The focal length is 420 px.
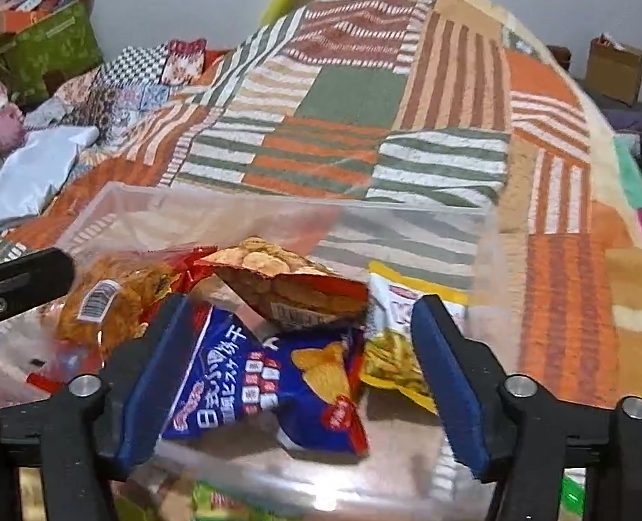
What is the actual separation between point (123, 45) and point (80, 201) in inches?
60.27

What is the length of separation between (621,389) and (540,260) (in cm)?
11.8

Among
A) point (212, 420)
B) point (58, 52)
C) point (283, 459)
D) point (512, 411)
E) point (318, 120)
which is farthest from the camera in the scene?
point (58, 52)

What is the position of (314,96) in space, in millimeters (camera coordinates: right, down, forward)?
(-6, -188, 459)

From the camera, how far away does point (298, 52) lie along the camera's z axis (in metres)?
0.496

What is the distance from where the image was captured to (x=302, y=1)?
130.7 cm

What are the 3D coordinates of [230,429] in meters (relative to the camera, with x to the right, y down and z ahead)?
(-0.049, 0.095, 0.218)

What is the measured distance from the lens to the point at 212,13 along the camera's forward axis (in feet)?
4.609

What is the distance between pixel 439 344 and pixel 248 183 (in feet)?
1.060

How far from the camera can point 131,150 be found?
1.430ft

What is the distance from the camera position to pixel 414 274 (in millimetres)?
291

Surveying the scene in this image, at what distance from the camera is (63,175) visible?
0.680 meters

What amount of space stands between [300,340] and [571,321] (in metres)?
0.176

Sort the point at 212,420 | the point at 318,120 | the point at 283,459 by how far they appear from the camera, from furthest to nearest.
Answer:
the point at 318,120 > the point at 283,459 > the point at 212,420

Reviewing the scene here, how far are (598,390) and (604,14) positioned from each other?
5.374 ft

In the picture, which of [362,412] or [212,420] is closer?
[212,420]

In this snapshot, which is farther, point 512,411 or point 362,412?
point 362,412

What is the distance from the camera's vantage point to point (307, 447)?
0.626ft

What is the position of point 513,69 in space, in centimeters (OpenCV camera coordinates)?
(25.3, -23.6, 46.3)

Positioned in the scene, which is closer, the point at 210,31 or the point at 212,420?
the point at 212,420

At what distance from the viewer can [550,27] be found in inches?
48.71

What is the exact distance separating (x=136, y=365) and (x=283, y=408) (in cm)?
11.1

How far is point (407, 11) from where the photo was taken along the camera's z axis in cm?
52.6
